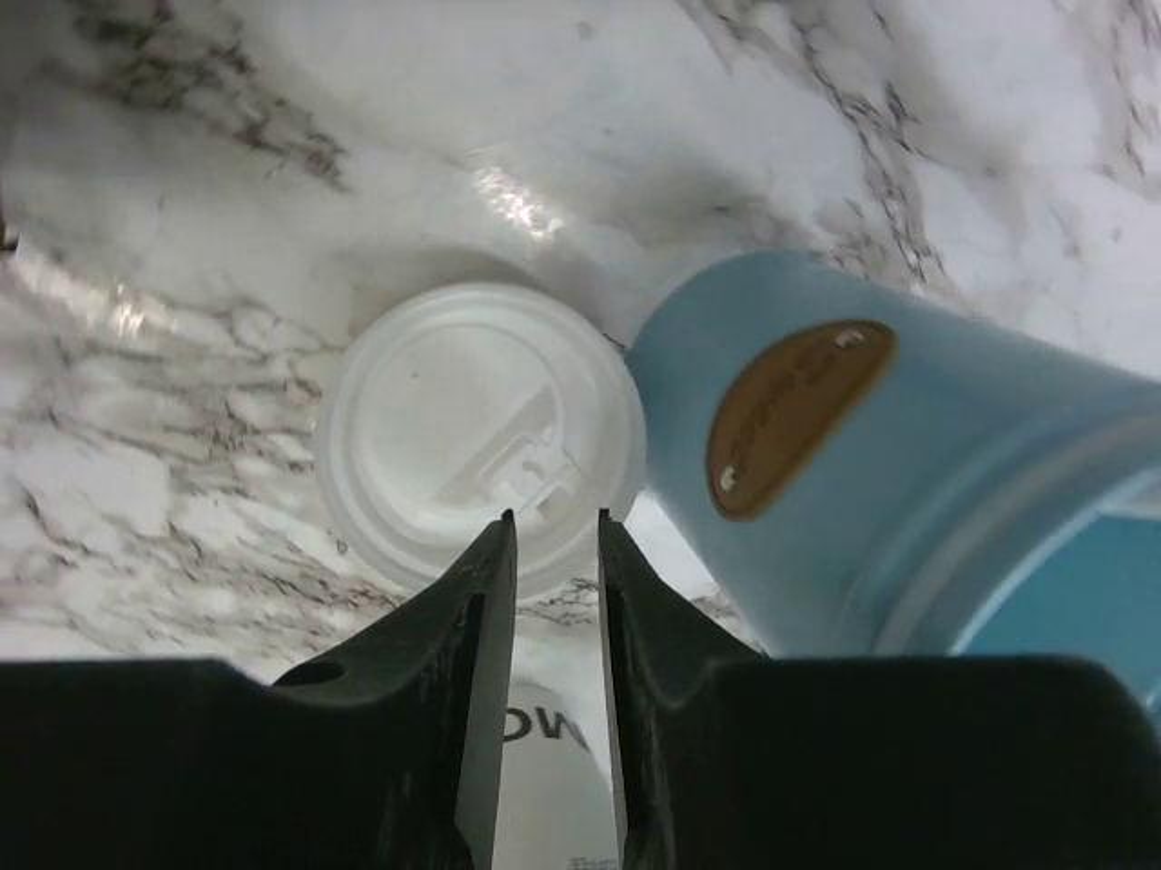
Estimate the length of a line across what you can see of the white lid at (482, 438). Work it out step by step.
Physical span ≈ 9.5 cm
Edges: (318, 424), (645, 452)
Span in pixels = sqrt((645 - 318)^2 + (452 - 424)^2) = 328 px
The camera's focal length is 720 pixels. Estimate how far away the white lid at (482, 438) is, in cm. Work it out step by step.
Depth = focal length * physical span / span in pixels = 720 * 9.5 / 328 = 20.9 cm
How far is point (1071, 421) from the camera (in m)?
0.123
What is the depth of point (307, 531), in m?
0.242
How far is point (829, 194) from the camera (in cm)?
24.2
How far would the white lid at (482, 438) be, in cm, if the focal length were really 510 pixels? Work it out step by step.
Depth = focal length * physical span / span in pixels = 510 * 9.5 / 328 = 14.8 cm
